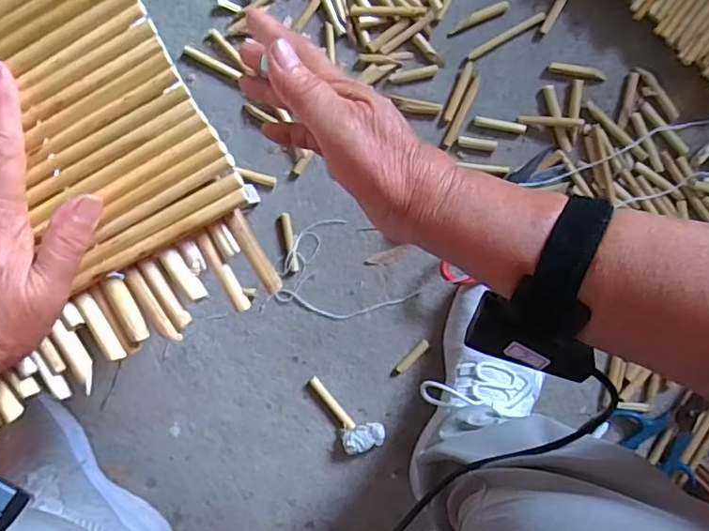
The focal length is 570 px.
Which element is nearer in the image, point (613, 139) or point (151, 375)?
point (613, 139)

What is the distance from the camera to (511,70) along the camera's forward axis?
526 millimetres

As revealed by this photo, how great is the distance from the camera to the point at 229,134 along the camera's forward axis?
22.01 inches

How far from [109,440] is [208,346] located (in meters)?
0.148

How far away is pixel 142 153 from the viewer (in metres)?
0.304

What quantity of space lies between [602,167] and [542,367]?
0.281 m

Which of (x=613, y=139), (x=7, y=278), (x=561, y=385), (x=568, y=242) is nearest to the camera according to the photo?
(x=568, y=242)

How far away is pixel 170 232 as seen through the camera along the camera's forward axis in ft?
1.012

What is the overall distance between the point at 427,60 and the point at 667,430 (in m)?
0.432

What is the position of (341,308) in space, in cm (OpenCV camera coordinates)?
(-1.3, 4.3, 57.4)

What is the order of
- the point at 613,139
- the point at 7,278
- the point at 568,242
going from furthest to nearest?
the point at 613,139
the point at 7,278
the point at 568,242

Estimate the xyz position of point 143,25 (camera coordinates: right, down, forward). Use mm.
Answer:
(-107, -122, 296)

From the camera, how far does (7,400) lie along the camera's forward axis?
33.7 cm

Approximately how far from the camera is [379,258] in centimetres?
56.2

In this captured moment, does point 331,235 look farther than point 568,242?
Yes

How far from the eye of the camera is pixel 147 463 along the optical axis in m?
0.612

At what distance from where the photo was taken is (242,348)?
58.9 cm

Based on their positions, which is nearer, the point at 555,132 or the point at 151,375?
the point at 555,132

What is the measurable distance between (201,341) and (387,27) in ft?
1.164

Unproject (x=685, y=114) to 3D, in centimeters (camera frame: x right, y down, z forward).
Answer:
(30.7, -14.0, 51.8)

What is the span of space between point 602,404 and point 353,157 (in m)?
0.432

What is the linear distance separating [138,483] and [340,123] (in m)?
0.502

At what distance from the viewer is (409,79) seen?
53.4 centimetres
